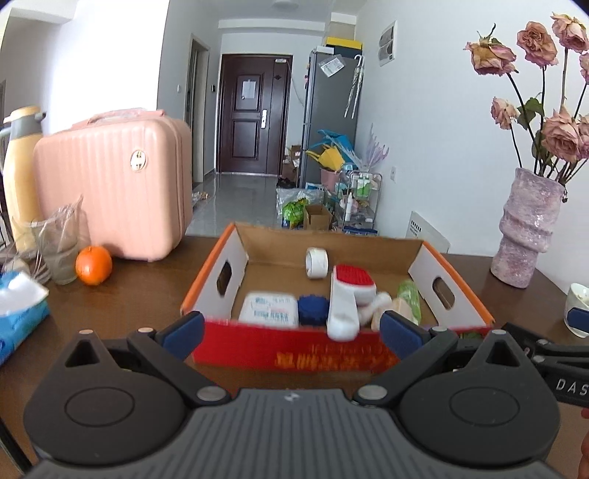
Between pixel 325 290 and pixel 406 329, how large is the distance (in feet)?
0.984

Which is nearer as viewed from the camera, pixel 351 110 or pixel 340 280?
pixel 340 280

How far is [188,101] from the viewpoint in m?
3.028

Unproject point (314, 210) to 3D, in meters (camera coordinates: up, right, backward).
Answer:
(0.306, 0.184, -2.387)

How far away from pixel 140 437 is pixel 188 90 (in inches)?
147.41

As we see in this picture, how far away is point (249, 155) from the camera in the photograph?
4424 mm

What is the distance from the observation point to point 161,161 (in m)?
0.347

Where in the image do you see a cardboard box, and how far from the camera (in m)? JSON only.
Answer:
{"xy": [236, 269], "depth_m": 0.388}

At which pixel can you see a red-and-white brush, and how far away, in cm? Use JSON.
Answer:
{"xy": [348, 295], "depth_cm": 28.3}

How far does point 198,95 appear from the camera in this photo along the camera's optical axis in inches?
131.52

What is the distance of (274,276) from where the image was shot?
42.5cm

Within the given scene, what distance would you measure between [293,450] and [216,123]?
15.672 ft

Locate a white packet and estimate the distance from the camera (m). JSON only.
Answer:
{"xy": [269, 308], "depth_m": 0.285}

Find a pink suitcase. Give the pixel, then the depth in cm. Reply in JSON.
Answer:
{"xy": [110, 184], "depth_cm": 34.6}

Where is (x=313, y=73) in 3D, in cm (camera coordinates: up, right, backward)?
(176.6, 20.6, -243.8)

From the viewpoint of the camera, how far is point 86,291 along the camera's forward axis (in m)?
0.327

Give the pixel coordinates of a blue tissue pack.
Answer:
[18, 313]

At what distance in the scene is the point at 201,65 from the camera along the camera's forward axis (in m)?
3.164

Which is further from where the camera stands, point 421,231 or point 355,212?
point 355,212

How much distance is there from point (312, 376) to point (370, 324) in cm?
10.1

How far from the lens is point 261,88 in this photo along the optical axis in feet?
12.908

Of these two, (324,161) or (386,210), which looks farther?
(324,161)

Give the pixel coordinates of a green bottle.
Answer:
(411, 297)
